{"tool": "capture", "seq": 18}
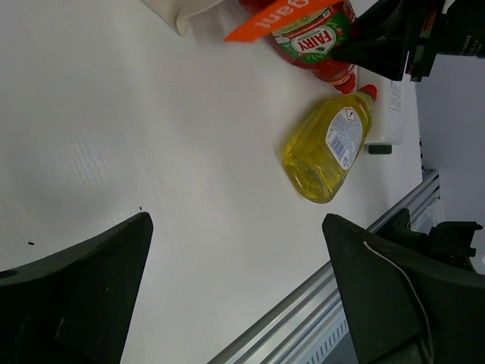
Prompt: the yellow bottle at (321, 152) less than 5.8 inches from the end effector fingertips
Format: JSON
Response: {"estimate": false}

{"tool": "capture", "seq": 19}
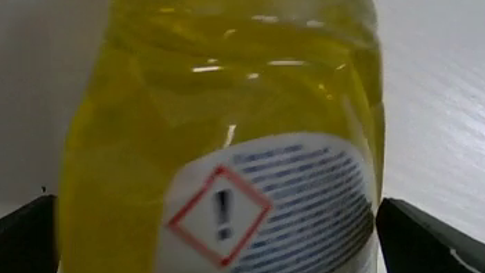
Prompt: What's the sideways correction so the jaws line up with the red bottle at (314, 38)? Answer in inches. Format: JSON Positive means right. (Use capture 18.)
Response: {"right_in": 3.0}

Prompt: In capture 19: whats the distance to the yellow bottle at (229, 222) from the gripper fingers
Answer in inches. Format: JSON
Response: {"estimate_in": 1.8}

